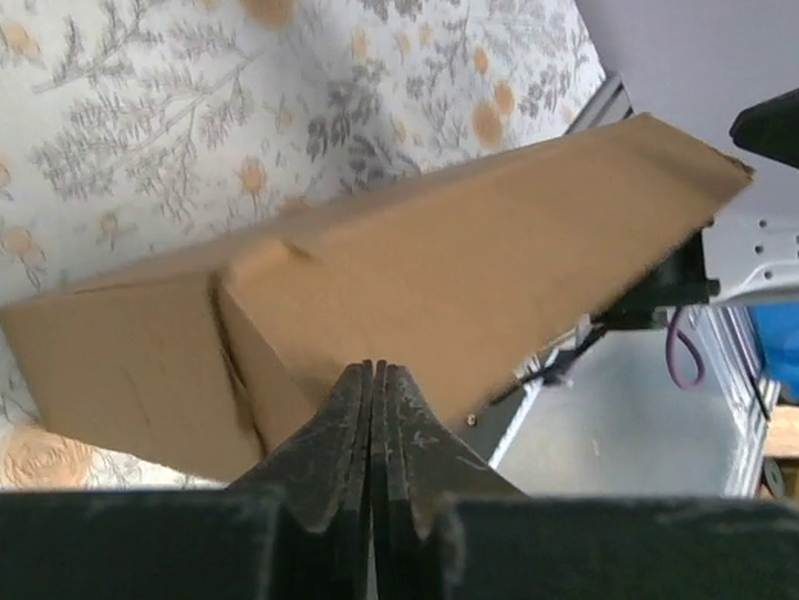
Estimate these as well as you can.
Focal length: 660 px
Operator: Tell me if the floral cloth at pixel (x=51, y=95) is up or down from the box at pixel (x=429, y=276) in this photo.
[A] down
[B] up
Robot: [B]
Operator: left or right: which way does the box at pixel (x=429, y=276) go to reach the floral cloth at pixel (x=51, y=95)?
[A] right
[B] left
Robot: [B]
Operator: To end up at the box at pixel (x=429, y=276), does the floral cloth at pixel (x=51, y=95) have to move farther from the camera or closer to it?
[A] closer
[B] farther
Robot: [A]
